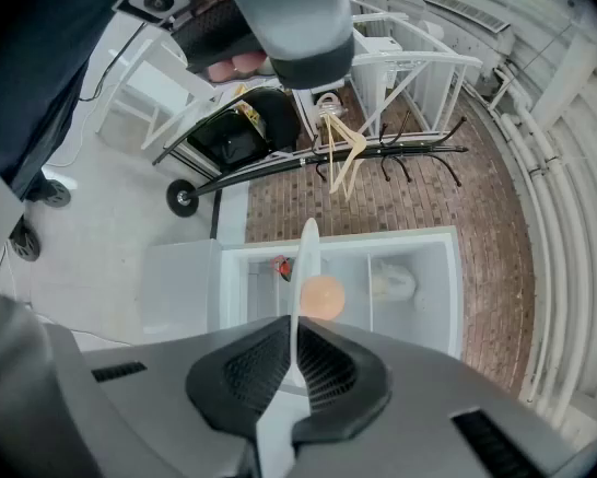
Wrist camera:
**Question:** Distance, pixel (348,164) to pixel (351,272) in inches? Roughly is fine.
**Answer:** 22 inches

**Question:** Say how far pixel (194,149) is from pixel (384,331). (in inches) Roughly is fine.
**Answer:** 66 inches

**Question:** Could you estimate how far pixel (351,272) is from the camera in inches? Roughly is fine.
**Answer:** 34 inches

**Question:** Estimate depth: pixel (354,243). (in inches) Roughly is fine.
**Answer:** 19 inches

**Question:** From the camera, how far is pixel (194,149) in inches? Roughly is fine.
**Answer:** 40 inches

